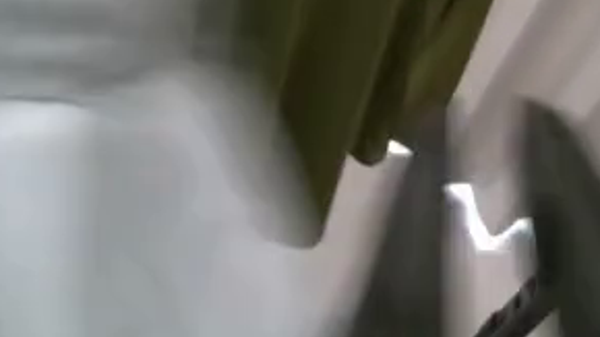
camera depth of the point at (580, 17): 105.8 centimetres
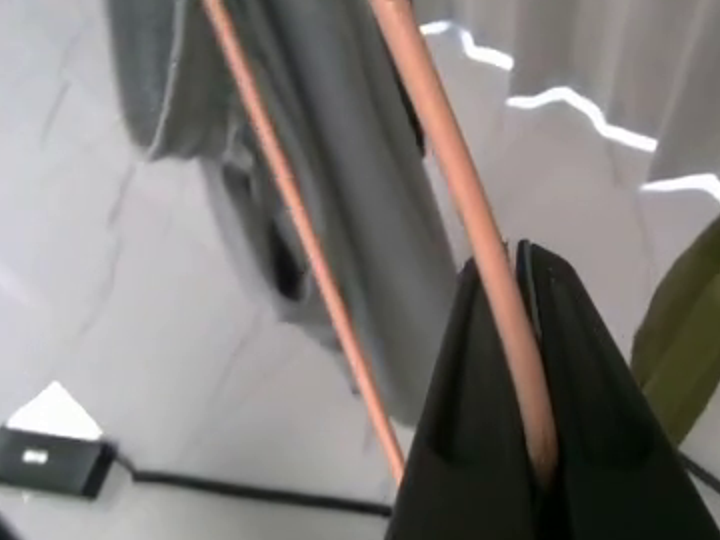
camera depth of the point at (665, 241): 128.2 centimetres
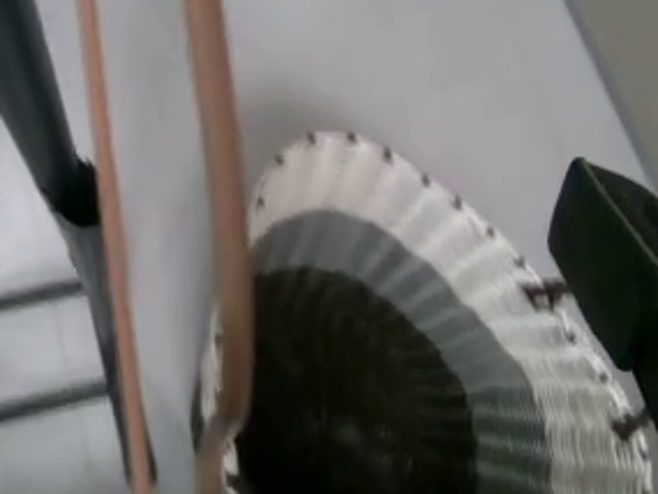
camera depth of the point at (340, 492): 95.8 centimetres
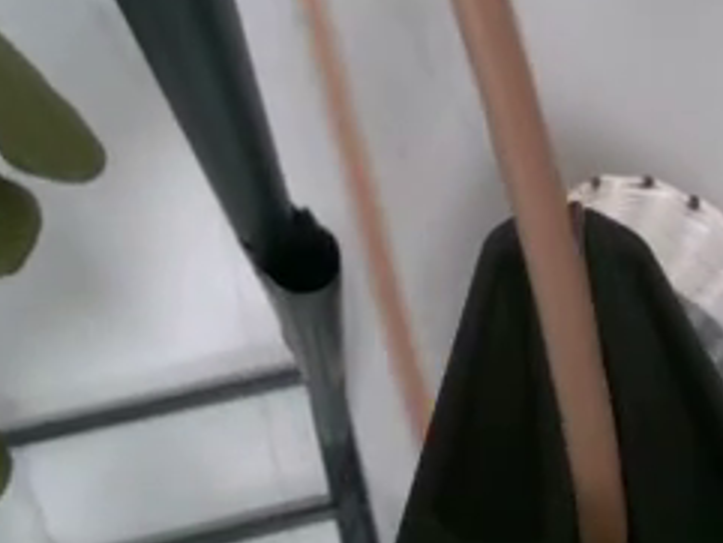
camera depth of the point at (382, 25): 118.2 centimetres
